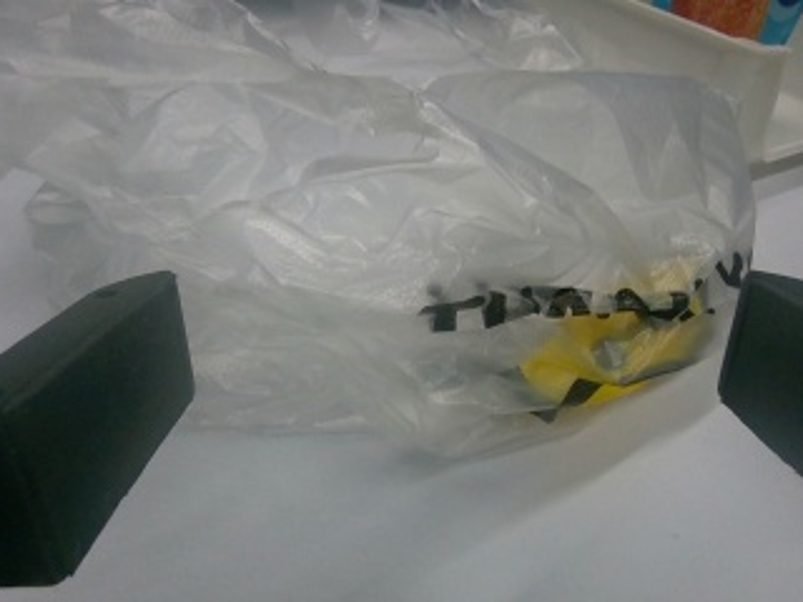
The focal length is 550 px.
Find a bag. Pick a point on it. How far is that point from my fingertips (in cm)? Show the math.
Where the fingertips would meet: at (468, 311), depth ≈ 11.2 cm
Bag: at (390, 252), depth ≈ 14.2 cm
Ahead = object depth - fingertip depth = 14.2 - 11.2 = 3.0 cm
Right of the fingertips ≈ -1.7 cm
Down from the fingertips ≈ -1.5 cm
Total distance = √(ahead² + right² + down²) = √(3.0² + (-1.7)² + (-1.5)²) = 3.8 cm
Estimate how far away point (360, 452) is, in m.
0.16
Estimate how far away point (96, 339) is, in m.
0.07
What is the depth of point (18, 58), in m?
0.12
